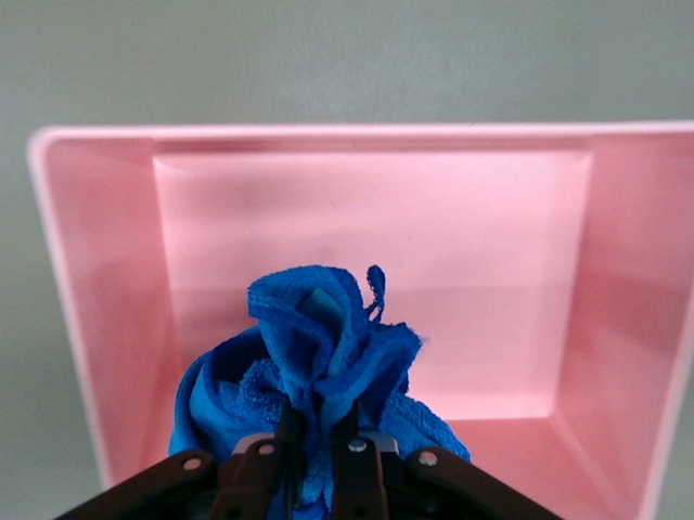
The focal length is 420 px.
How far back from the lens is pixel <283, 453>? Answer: Depth: 11.6 cm.
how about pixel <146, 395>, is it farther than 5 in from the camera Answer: Yes.
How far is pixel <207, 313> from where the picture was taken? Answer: About 31.1 cm.
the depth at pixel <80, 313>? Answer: The depth is 21.9 cm.
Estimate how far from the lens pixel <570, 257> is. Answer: Roughly 29.9 cm.
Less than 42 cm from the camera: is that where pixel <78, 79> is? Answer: Yes.
